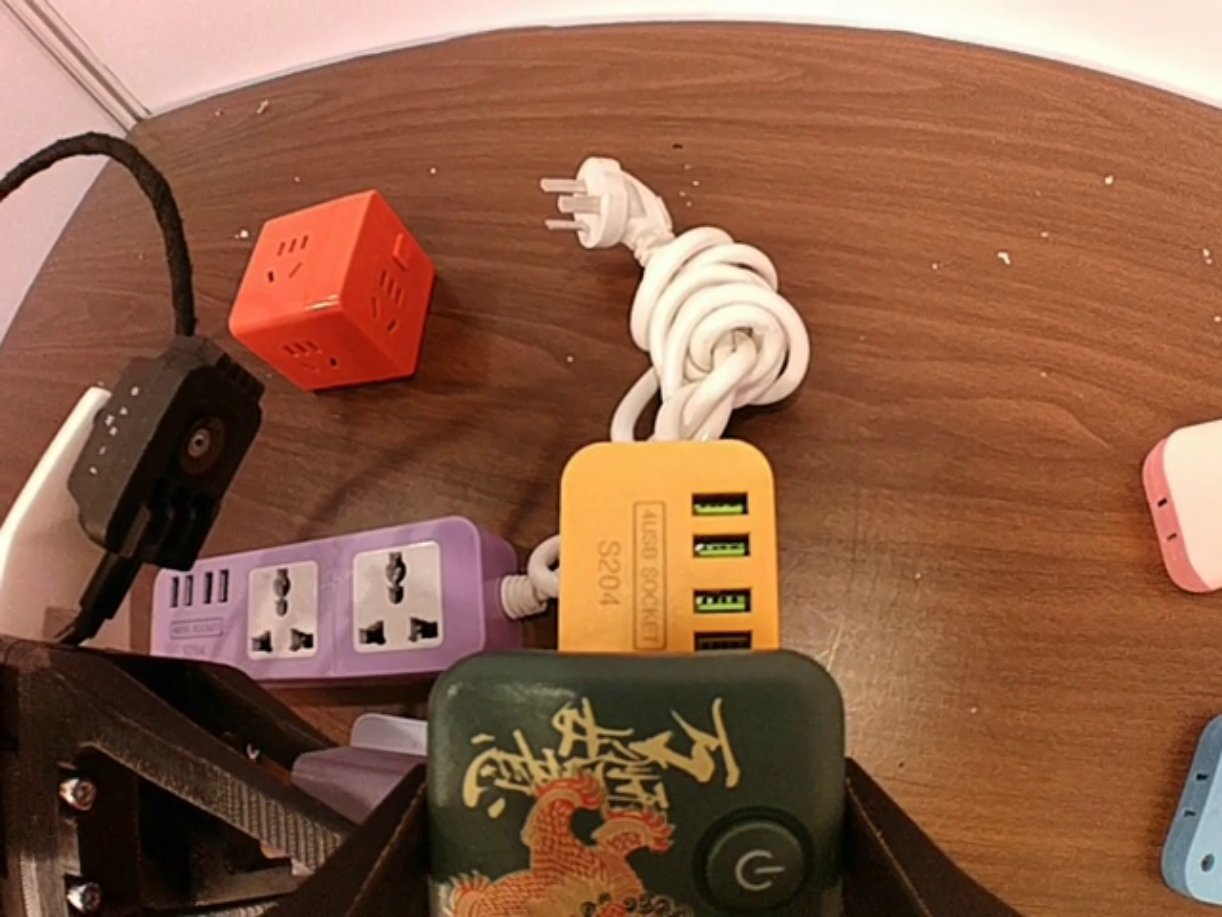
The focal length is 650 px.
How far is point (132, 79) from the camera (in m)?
0.487
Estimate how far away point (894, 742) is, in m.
0.173
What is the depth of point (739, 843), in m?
0.069
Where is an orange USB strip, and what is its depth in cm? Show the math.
Location: (669, 524)
Endpoints: (562, 546), (776, 546)
Apparent size = 776 - 562 = 214 px
Actual size ≈ 4.8 cm
Distance = focal length · actual size / apparent size = 650 · 4.8 / 214 = 14.6 cm
